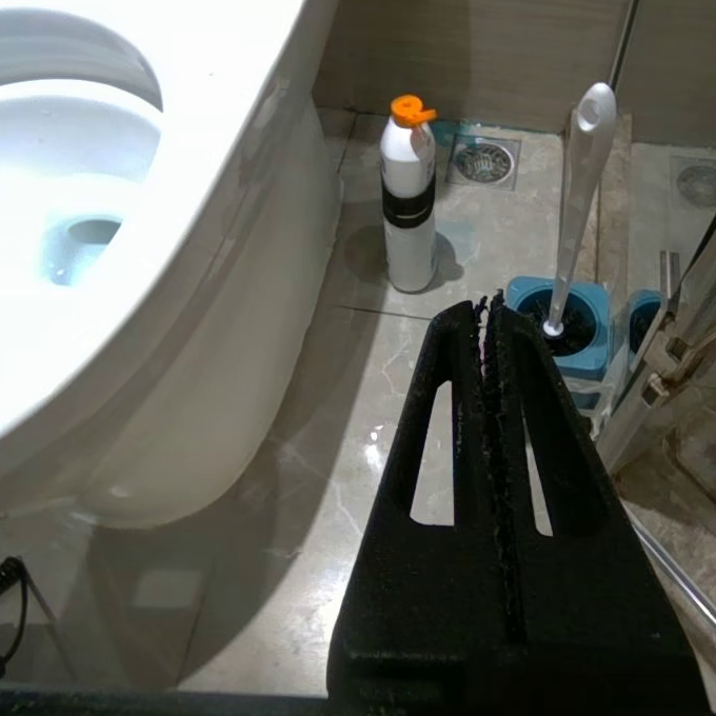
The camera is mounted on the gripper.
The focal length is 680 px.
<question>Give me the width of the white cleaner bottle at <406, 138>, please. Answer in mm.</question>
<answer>57 mm</answer>
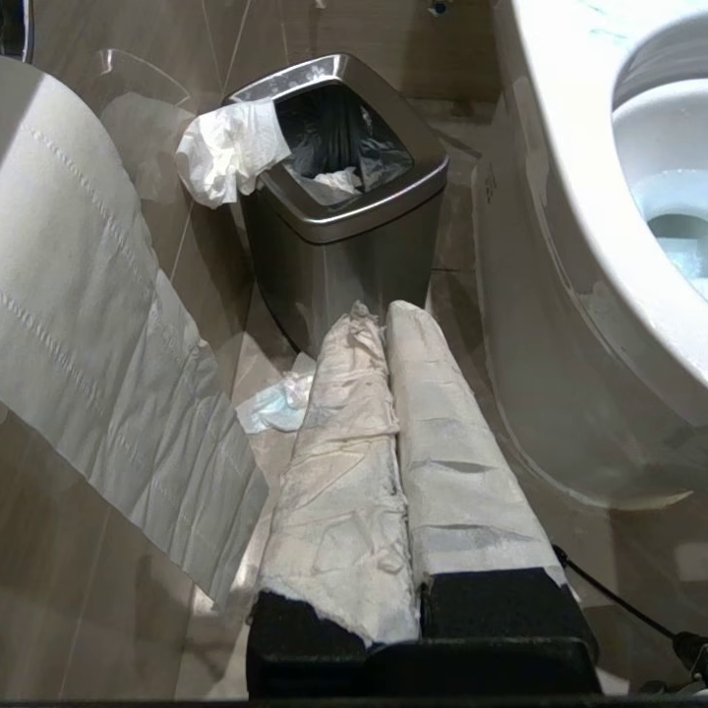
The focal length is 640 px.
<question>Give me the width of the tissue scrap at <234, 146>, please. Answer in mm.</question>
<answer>108 mm</answer>
